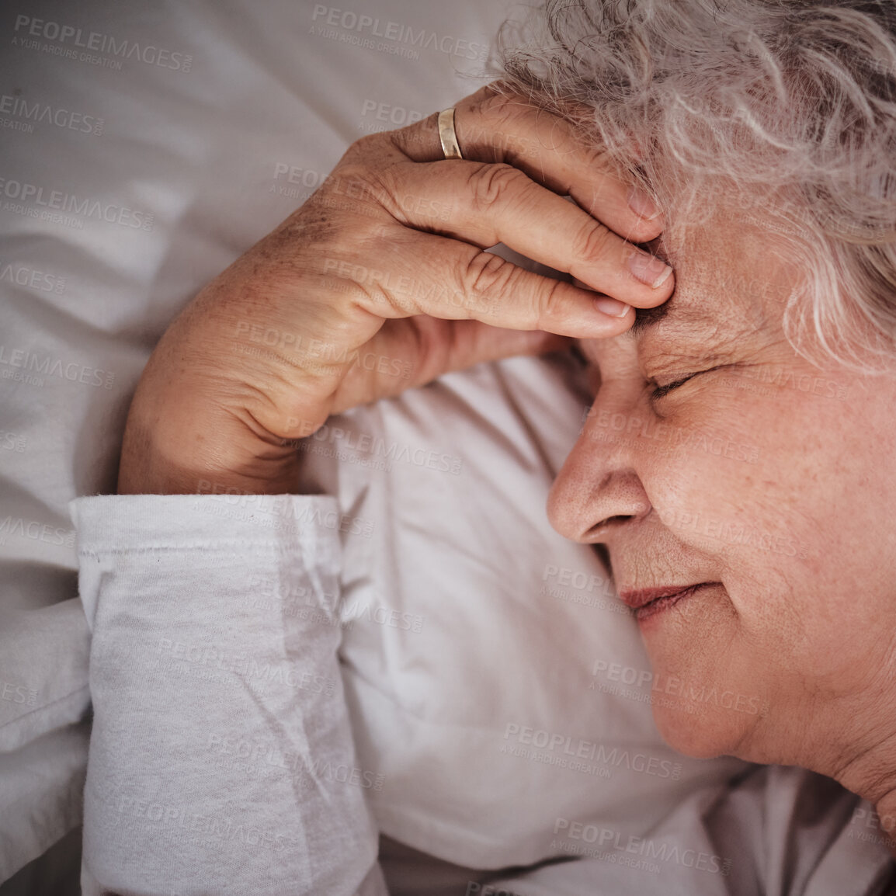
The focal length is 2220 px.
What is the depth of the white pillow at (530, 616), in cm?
77.1
